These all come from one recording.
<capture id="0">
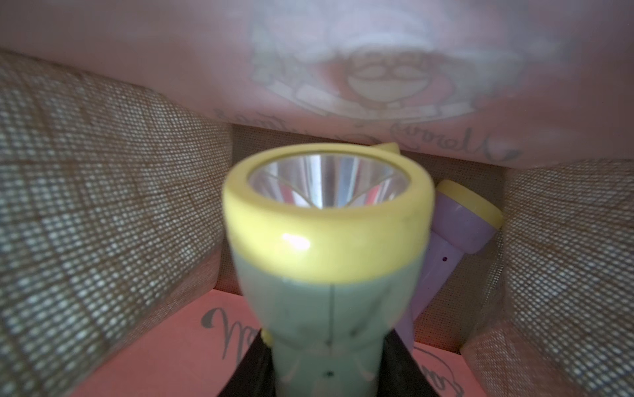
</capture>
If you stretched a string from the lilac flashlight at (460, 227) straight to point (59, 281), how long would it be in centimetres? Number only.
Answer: 18.5
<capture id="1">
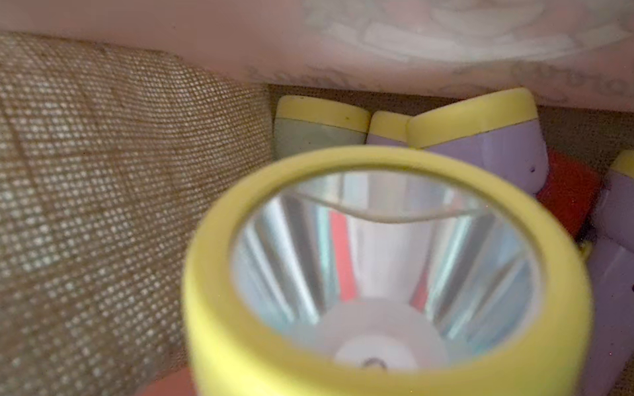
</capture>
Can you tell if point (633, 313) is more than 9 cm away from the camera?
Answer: yes
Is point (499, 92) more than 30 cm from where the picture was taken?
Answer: no
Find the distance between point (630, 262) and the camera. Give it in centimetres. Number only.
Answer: 16.3
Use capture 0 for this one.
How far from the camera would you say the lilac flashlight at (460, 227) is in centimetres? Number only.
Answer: 14.1
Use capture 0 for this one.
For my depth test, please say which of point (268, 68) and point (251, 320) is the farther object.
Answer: point (251, 320)
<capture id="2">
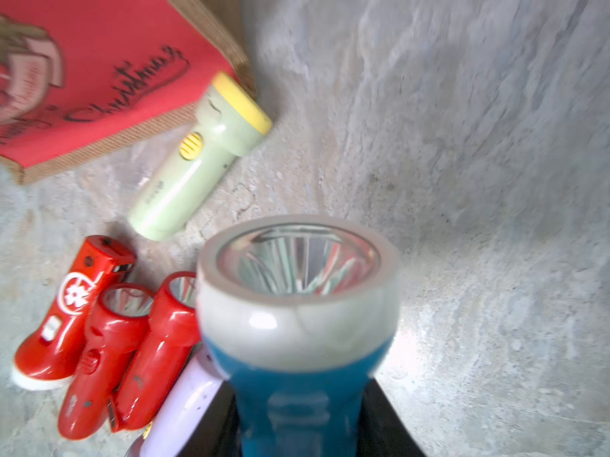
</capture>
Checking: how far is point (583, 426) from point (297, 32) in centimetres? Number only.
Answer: 32.0
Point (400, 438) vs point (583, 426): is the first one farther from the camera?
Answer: no
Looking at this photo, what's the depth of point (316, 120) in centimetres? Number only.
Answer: 19.5
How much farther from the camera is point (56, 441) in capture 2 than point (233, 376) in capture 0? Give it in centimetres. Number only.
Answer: 18.2
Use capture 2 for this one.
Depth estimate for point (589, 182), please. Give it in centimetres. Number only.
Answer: 17.0
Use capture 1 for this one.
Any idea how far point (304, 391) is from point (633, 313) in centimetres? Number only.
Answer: 16.9
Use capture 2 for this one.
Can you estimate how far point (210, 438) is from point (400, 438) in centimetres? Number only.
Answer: 4.5
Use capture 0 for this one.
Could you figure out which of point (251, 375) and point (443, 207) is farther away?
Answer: point (443, 207)
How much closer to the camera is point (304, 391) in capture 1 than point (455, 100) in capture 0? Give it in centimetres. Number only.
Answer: 2.1
